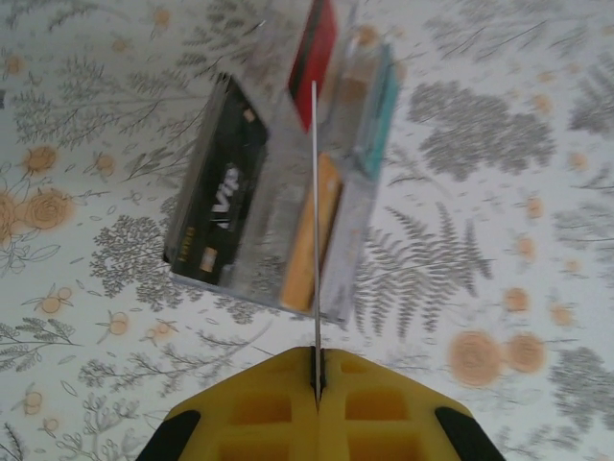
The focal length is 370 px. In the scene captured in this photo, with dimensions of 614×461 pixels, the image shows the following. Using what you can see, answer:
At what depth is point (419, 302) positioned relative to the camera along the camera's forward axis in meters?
0.28

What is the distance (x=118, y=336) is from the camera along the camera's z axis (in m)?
0.25

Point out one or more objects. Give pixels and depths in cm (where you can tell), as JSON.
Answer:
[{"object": "black card", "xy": [216, 206], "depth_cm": 17.5}, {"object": "thin held card", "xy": [315, 192]}]

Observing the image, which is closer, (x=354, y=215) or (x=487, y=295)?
(x=354, y=215)

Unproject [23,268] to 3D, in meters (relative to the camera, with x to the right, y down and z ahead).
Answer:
(-0.199, 0.026, 0.256)

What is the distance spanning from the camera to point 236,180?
18.8 cm

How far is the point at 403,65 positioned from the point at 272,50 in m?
0.11

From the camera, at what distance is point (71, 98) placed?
0.931 feet

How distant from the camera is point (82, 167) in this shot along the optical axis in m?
0.27

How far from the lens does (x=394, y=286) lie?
280 millimetres

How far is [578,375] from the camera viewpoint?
11.07 inches

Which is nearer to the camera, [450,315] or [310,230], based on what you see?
[310,230]

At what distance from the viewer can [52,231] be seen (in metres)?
0.26

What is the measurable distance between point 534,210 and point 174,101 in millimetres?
304

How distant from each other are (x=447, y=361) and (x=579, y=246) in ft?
0.49

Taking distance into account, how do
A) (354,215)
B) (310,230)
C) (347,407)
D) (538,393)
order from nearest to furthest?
1. (347,407)
2. (310,230)
3. (354,215)
4. (538,393)

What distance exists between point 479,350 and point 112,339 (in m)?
0.26

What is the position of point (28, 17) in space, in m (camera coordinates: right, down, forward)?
(-0.223, -0.169, 0.294)
